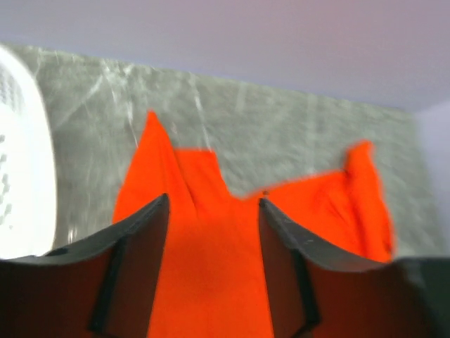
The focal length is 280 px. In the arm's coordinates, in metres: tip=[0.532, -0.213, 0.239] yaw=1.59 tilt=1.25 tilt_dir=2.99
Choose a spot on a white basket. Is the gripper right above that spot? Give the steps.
White basket: pixel (17, 162)
Where the gripper would land: (138, 234)
Gap right in the picture ≈ -0.133 m
Gap up in the picture ≈ 0.066 m
Picture right, in the arm's axes = (cos(yaw), sin(yaw)) = (cos(1.59), sin(1.59)) = (-0.019, 1.000)
Picture up, in the arm's axes = (-sin(yaw), cos(yaw)) = (-1.000, -0.019)
Move = gap right · picture right + gap up · picture up = -0.133 · (-0.019, 1.000) + 0.066 · (-1.000, -0.019) = (-0.063, -0.134) m
New position = tip + move = (0.532, -0.213) + (-0.063, -0.134) = (0.469, -0.347) m
Length of the move = √((-0.063)² + (-0.134)²) = 0.148 m
Lined up (within 0.02 m)? 0.148 ≥ 0.02, so no
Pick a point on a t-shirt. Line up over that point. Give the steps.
T-shirt: pixel (211, 295)
Where the gripper would land: (138, 234)
Gap right in the picture ≈ 0.099 m
Gap up in the picture ≈ -0.069 m
Picture right, in the arm's axes = (cos(yaw), sin(yaw)) = (cos(1.59), sin(1.59)) = (-0.019, 1.000)
Picture up, in the arm's axes = (-sin(yaw), cos(yaw)) = (-1.000, -0.019)
Move = gap right · picture right + gap up · picture up = 0.099 · (-0.019, 1.000) + (-0.069) · (-1.000, -0.019) = (0.067, 0.100) m
New position = tip + move = (0.532, -0.213) + (0.067, 0.100) = (0.599, -0.113) m
Length of the move = √(0.067² + 0.100²) = 0.120 m
Lined up already (within 0.02 m)? 0.120 ≥ 0.02, so no
